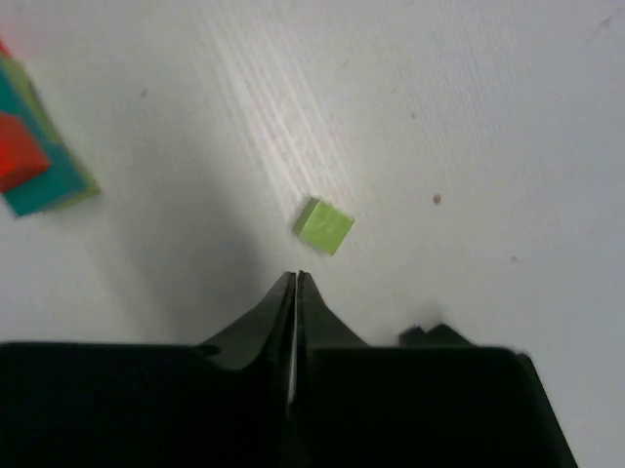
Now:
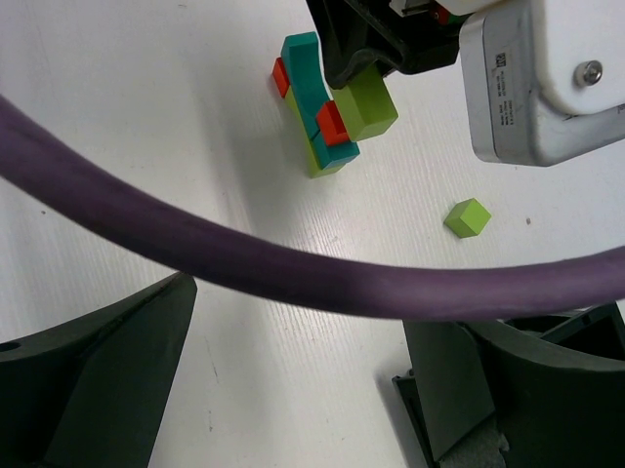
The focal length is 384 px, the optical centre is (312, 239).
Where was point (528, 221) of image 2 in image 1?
[437, 199]
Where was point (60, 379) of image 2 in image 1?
on the gripper
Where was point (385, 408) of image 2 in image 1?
out of view
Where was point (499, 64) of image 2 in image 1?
moved
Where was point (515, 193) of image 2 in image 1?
[411, 161]
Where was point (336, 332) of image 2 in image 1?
hidden
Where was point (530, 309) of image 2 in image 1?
moved
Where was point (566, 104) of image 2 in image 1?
moved
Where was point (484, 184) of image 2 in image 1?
[357, 158]
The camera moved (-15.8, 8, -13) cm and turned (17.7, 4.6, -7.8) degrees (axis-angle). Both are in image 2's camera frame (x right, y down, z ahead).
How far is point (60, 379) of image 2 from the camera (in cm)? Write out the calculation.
Same point in image 1: it moves with the camera, so can't triangulate
Estimated depth: about 7.2 cm
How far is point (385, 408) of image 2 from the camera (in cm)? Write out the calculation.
Same point in image 1: out of view, so can't triangulate
Estimated depth: about 32.3 cm
